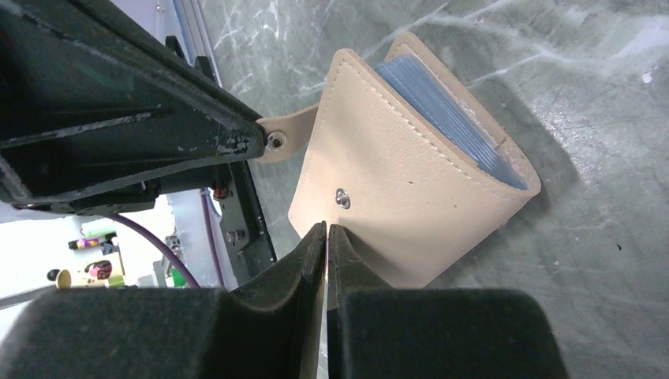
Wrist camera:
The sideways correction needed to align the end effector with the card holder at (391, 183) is 23 millimetres right.
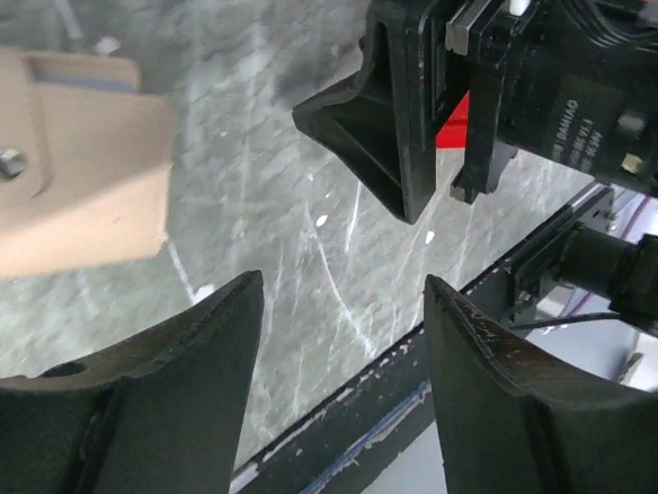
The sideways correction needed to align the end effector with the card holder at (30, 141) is 103 millimetres left.
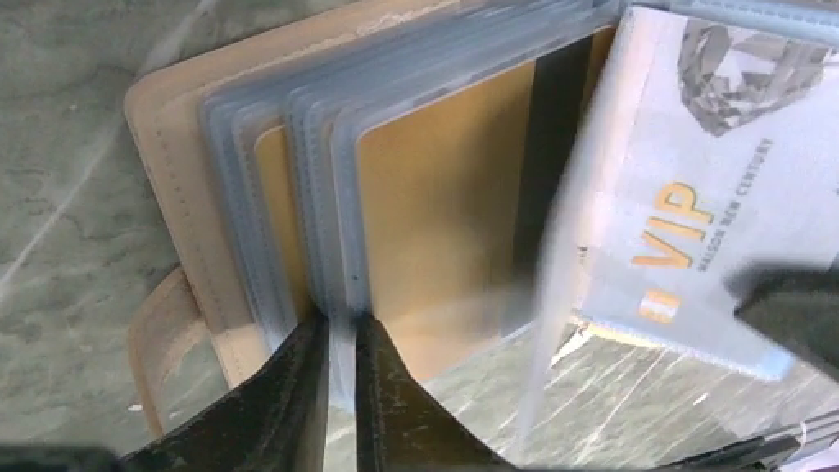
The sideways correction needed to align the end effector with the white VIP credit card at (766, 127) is 78 millimetres right.
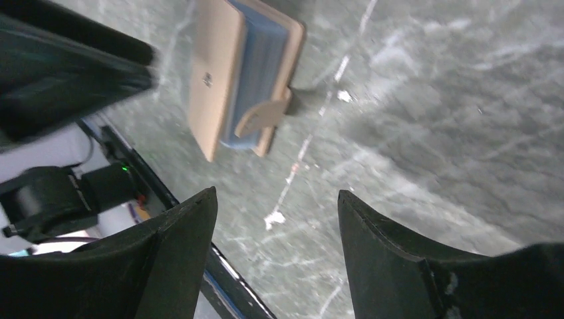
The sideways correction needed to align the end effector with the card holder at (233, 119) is 30 millimetres left.
